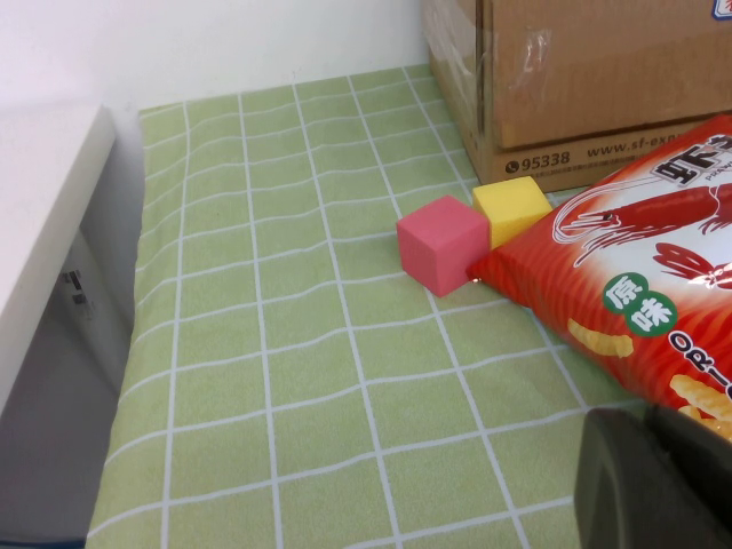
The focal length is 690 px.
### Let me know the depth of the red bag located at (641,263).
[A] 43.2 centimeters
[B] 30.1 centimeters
B

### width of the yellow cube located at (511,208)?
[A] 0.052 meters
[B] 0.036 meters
B

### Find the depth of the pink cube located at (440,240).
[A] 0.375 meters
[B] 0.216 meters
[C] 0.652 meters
A

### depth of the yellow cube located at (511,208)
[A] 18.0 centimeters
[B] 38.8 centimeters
B

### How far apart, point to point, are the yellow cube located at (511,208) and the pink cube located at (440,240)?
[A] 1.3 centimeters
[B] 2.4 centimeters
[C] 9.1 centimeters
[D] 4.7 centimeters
D

